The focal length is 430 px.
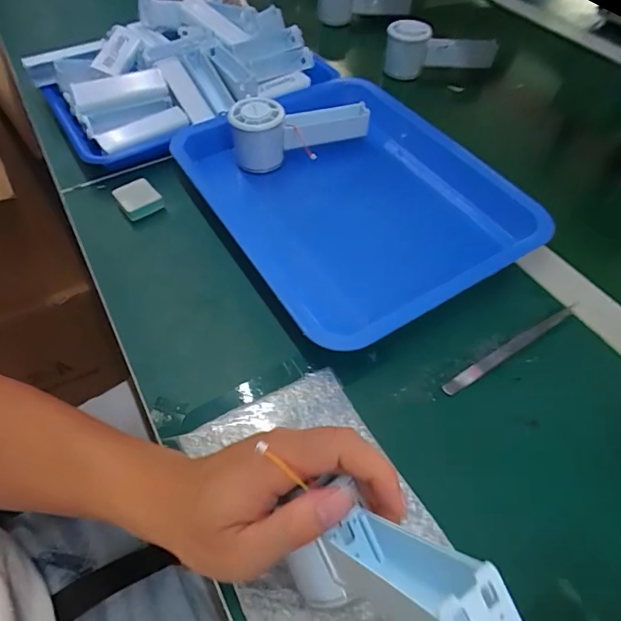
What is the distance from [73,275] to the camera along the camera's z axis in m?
0.751

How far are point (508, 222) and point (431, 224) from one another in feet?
0.275

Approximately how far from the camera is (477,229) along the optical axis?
0.487 meters

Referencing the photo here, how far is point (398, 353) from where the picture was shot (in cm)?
33.6

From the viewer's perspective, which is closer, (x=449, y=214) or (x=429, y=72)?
(x=449, y=214)

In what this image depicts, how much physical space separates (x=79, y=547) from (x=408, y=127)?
534mm

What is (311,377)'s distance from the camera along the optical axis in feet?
1.114

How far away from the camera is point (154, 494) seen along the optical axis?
0.230 meters

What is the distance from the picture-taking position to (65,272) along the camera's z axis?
0.743m

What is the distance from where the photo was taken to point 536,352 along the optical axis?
350 millimetres

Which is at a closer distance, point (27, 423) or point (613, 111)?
point (27, 423)

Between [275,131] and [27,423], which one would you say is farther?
[275,131]

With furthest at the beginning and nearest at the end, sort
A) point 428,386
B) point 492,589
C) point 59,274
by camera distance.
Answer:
point 59,274, point 428,386, point 492,589

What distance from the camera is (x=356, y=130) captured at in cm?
48.1

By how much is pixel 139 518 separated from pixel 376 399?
0.179m

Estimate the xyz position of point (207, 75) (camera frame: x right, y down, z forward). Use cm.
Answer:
(-12.3, -28.1, 52.0)

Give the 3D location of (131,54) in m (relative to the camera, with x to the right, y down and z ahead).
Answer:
(-0.219, -0.314, 0.533)

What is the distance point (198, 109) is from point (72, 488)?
42.6cm

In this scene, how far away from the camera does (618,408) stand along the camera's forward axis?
1.100ft

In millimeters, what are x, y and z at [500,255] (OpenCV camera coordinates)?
(164, -47, 376)

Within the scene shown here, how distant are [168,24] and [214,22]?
0.060 metres

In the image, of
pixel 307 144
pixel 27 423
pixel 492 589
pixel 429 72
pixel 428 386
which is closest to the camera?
pixel 492 589

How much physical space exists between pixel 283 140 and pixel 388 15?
401 mm
